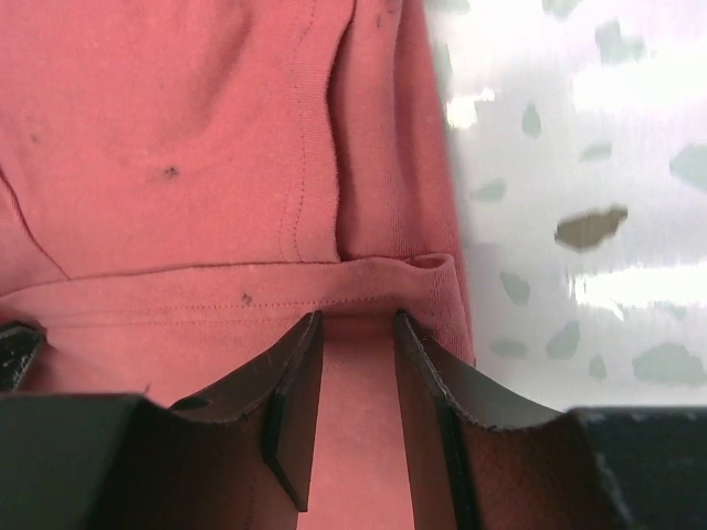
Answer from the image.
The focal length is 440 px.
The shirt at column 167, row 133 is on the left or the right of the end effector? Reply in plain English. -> The side of the gripper that the shirt at column 167, row 133 is on is the left.
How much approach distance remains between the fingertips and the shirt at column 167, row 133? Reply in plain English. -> Counting only the direction the gripper points, the shirt at column 167, row 133 is ahead of the jaw tips by 0.056 m.
